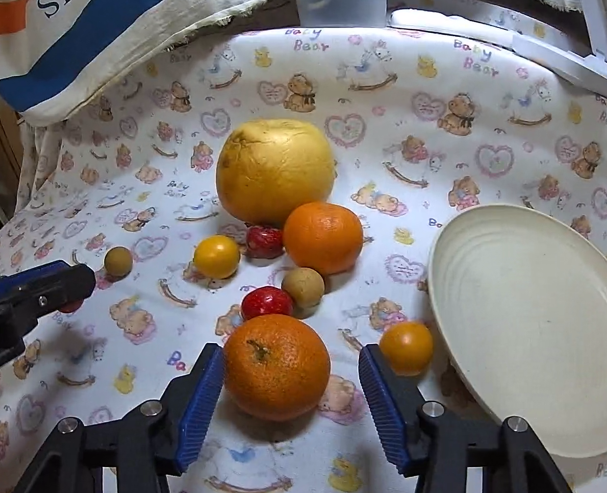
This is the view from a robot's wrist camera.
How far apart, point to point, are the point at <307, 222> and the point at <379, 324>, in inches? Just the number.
2.9
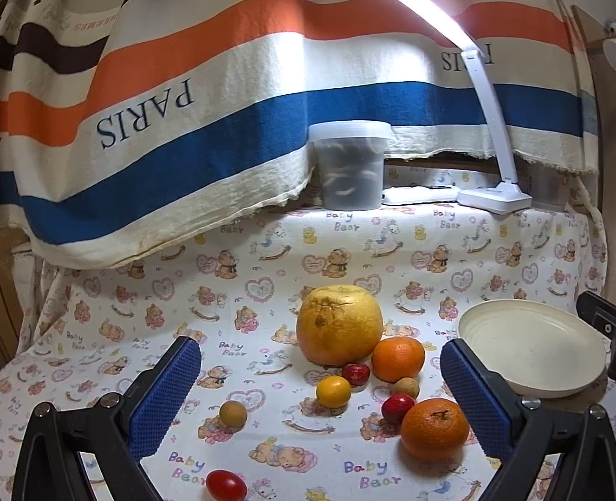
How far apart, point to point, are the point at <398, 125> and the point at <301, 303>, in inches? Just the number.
10.7
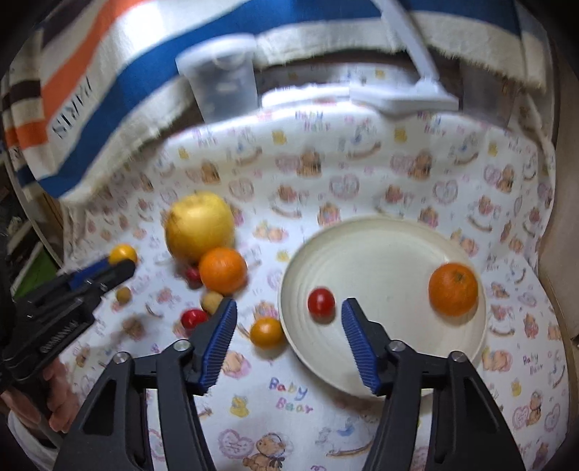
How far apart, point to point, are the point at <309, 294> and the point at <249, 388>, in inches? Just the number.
3.7
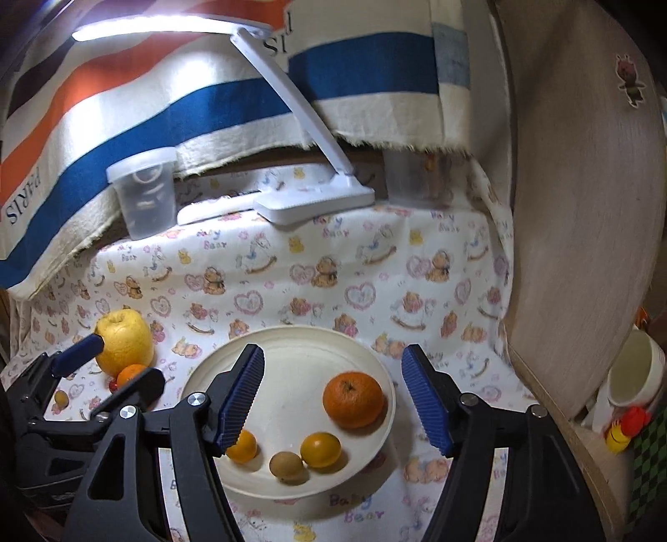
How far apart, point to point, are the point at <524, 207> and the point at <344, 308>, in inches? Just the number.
10.0
